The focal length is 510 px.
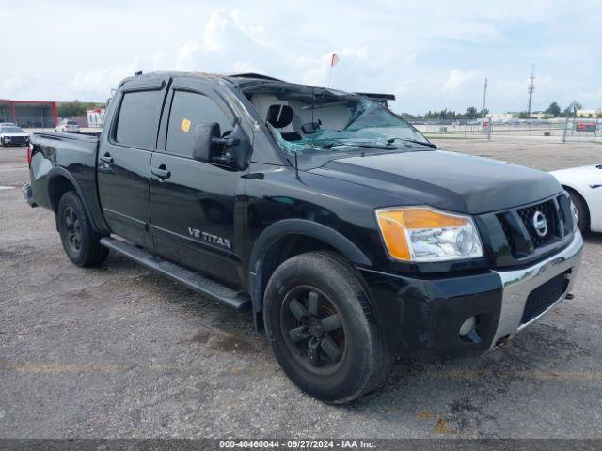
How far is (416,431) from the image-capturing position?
2561 millimetres

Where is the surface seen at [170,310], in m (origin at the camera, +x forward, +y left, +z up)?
(4.11, 1.05, -0.68)

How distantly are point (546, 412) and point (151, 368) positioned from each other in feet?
7.49

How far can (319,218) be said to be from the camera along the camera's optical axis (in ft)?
8.59

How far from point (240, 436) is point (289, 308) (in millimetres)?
703

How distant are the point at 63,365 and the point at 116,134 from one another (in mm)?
1999

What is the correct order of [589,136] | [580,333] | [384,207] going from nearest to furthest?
1. [384,207]
2. [580,333]
3. [589,136]

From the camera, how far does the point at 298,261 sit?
2717 millimetres

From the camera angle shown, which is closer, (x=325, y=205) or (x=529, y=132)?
(x=325, y=205)

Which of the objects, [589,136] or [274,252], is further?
[589,136]

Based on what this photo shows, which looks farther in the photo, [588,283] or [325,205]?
[588,283]

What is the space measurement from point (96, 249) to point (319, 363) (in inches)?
120

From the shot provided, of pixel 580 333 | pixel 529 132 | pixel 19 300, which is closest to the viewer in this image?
pixel 580 333

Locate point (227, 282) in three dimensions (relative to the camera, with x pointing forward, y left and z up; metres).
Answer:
(3.42, 0.49, -0.38)

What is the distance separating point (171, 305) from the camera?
4.20 metres

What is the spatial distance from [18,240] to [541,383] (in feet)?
19.8

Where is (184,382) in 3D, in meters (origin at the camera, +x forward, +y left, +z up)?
(3.02, 0.69, -0.93)

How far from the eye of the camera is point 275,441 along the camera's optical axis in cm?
249

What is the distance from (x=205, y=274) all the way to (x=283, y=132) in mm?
1168

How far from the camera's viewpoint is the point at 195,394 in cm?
290

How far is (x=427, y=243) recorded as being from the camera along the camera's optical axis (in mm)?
2385

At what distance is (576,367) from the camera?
10.4 feet

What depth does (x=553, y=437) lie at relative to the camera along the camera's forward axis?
8.17ft
